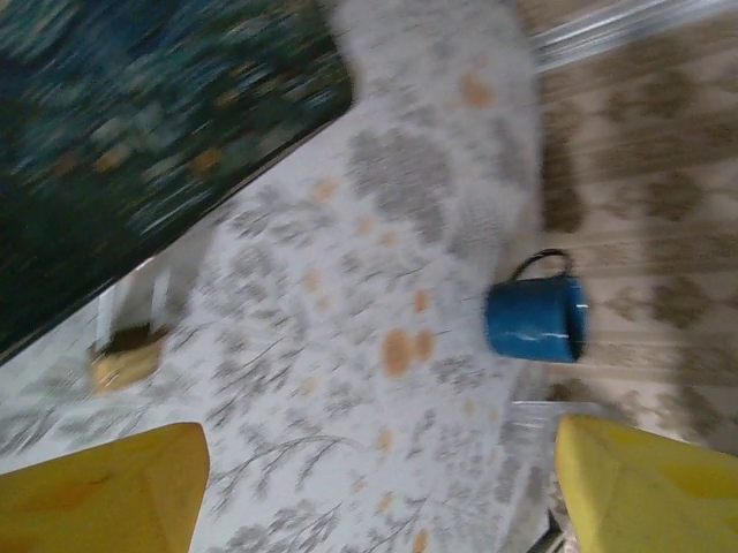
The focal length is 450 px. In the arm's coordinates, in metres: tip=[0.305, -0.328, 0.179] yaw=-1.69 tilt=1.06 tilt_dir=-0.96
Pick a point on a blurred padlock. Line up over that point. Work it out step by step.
Blurred padlock: at (127, 355)
Spot straight below the gripper: (81, 399)
Offset right in the picture ~ 0.007 m
Offset up in the picture ~ 0.018 m
Picture right, in the arm's axes = (cos(yaw), sin(yaw)) = (cos(-1.69), sin(-1.69)) = (-0.119, -0.993)
Picture up, in the arm's axes = (-sin(yaw), cos(yaw)) = (0.993, -0.119)
Move = offset right * picture right + offset up * picture up = 0.007 * (-0.119, -0.993) + 0.018 * (0.993, -0.119) = (0.017, -0.009) m
Goal = tip + move = (0.305, -0.328) + (0.017, -0.009) = (0.322, -0.337) m
Distance to move = sqrt(0.017**2 + (-0.009)**2) = 0.019 m
Lined up already (within 0.02 m)? 0.019 < 0.02, so yes
